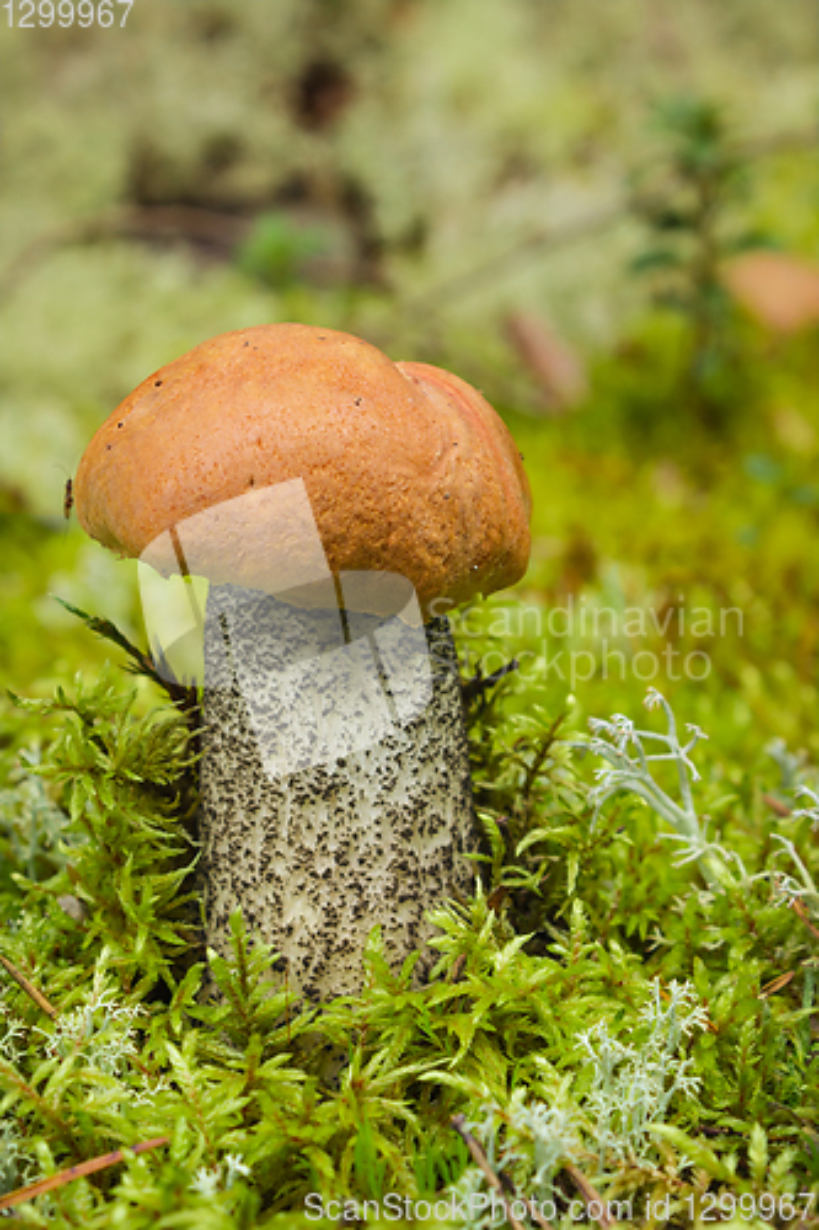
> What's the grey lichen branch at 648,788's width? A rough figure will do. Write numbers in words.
three centimetres
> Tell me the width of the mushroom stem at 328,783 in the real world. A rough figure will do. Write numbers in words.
five centimetres
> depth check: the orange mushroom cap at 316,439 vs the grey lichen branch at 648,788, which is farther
the grey lichen branch
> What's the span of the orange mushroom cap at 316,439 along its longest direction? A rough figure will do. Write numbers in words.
seven centimetres
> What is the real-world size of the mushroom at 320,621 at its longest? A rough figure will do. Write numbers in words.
twelve centimetres
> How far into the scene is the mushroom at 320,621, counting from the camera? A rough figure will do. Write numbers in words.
nineteen centimetres
